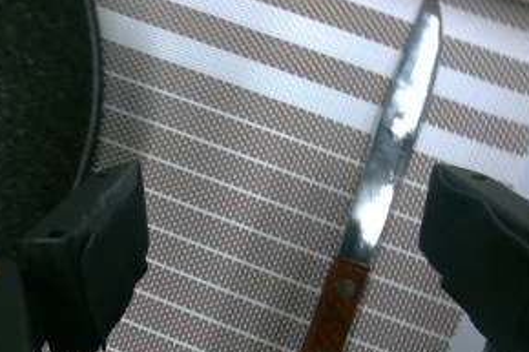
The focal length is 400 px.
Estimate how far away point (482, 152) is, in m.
0.15
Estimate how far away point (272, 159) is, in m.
0.15
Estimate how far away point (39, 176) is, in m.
0.14
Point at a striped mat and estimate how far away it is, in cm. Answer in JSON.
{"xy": [254, 123], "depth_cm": 15.4}
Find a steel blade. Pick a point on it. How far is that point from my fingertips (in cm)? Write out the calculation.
Where the fingertips would meet: pixel (292, 211), depth ≈ 11.2 cm
Steel blade: pixel (393, 137), depth ≈ 14.8 cm
Ahead = object depth - fingertip depth = 14.8 - 11.2 = 3.6 cm
Right of the fingertips ≈ 4.1 cm
Down from the fingertips ≈ -2.7 cm
Total distance = √(ahead² + right² + down²) = √(3.6² + 4.1² + (-2.7)²) = 6.1 cm
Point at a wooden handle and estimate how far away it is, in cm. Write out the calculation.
Position in the image: (323, 340)
Edges: (305, 338), (341, 351)
Span in the image = √((341 - 305)² + (351 - 338)²) = 38 px
Physical span ≈ 1.4 cm
Distance from the camera = focal length × physical span / span in the image = 400 × 1.4 / 38 = 14.7 cm
